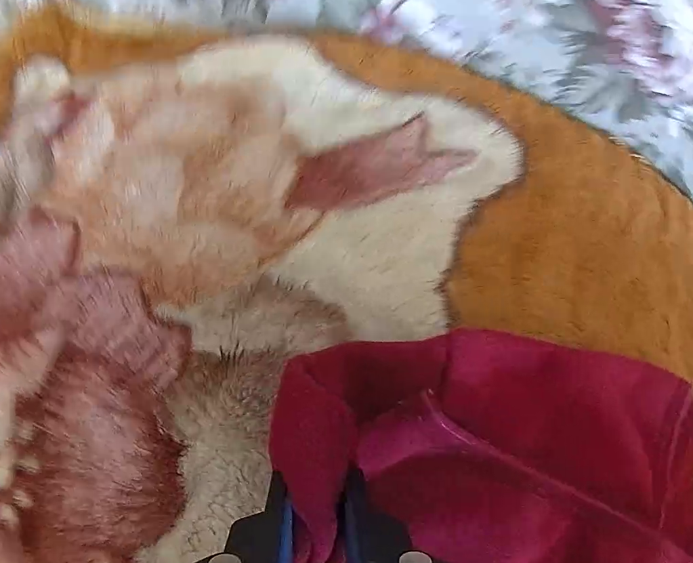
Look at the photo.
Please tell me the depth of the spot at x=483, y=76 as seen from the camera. 0.219 m
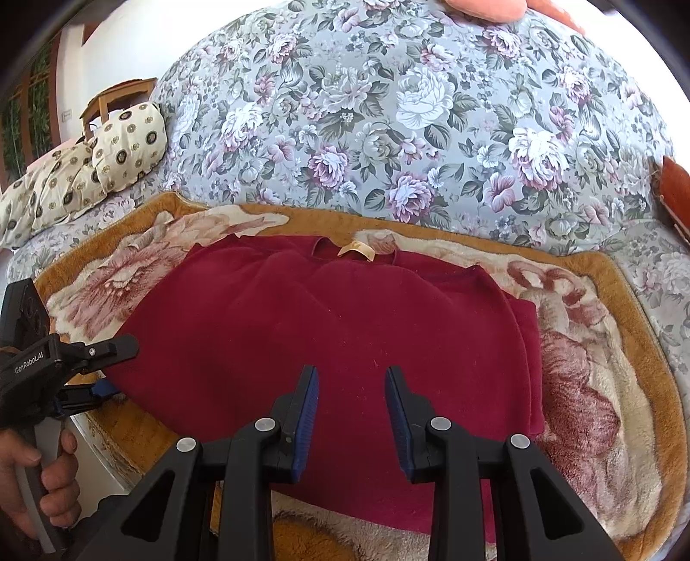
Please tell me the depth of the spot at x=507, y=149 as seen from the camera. 0.334 m
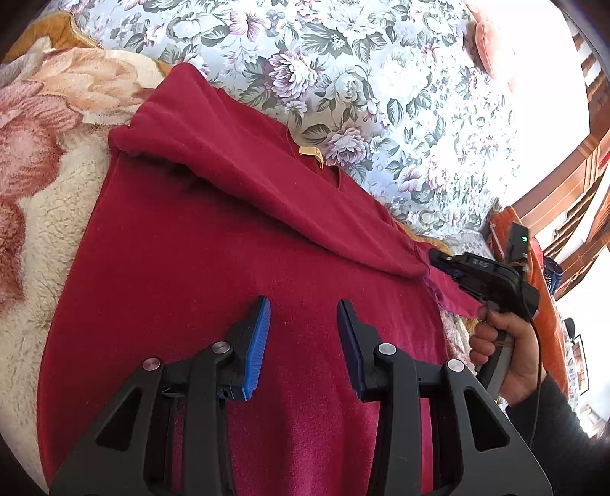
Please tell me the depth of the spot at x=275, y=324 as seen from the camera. 0.116 m
